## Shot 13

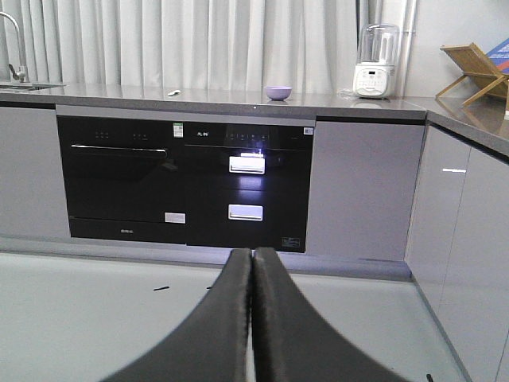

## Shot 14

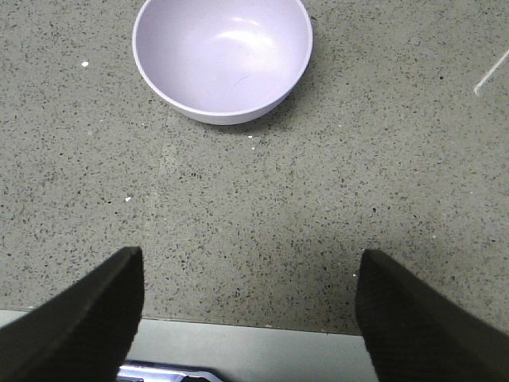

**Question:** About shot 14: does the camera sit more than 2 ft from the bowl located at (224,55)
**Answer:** no

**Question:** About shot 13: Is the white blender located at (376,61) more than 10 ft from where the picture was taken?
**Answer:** no

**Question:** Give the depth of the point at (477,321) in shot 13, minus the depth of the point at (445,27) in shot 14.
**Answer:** 2.6 ft

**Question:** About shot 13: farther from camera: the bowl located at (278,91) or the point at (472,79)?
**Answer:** the point at (472,79)

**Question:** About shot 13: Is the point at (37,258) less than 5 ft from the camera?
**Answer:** no

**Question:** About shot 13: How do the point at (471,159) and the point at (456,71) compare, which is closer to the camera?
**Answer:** the point at (471,159)

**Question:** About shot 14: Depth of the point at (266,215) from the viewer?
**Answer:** 1.0 ft

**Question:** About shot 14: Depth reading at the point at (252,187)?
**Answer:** 1.0 ft

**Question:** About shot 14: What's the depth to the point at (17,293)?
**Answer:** 0.9 ft

